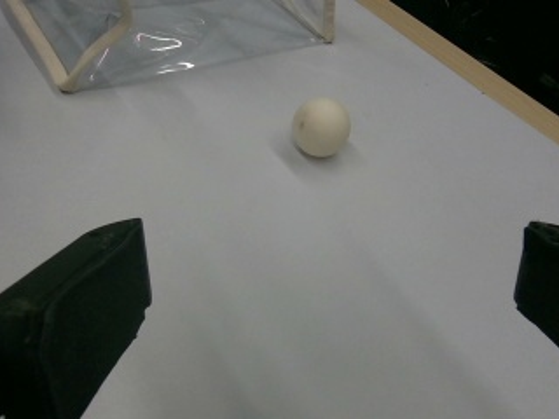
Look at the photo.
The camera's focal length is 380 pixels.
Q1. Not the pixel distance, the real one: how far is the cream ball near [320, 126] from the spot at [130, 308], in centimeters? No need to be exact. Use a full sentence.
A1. A string stretched from the cream ball near [320, 126] to the spot at [130, 308] would measure 19 cm.

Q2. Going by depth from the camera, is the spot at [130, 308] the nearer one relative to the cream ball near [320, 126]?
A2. yes

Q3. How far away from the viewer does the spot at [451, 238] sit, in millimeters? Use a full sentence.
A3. From the viewpoint of this photo, the spot at [451, 238] is 238 mm away.

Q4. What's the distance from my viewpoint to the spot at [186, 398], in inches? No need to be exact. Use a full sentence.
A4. The spot at [186, 398] appears at a camera distance of 6 in.

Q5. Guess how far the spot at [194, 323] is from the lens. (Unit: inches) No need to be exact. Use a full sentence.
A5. In this image, the depth of the spot at [194, 323] is roughly 7 in.

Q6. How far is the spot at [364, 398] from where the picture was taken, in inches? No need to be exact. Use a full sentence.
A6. Measured from the camera, the spot at [364, 398] is 7 in away.

